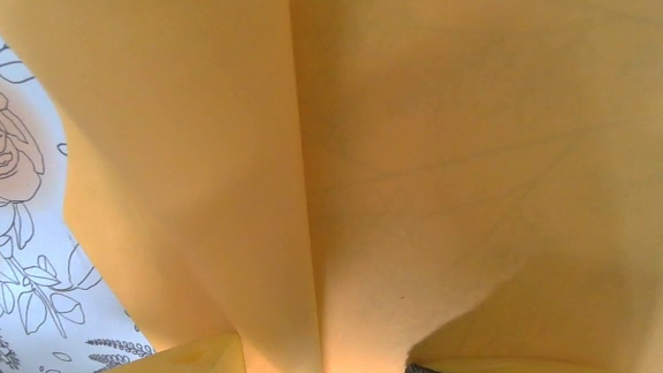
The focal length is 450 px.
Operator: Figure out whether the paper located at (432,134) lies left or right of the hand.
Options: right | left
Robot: right
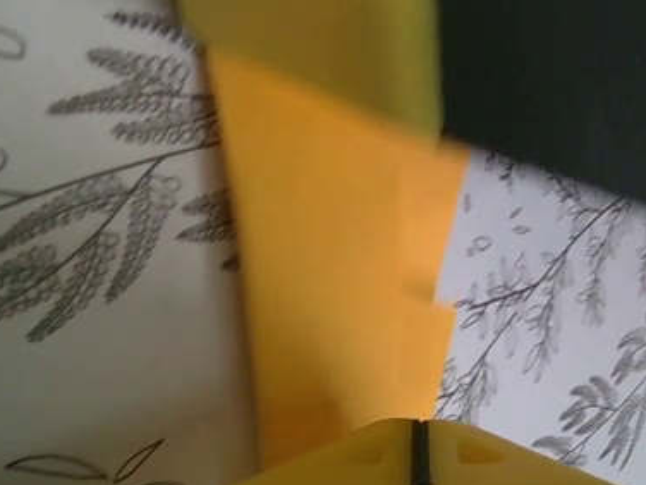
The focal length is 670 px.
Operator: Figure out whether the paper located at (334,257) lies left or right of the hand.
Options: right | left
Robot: left
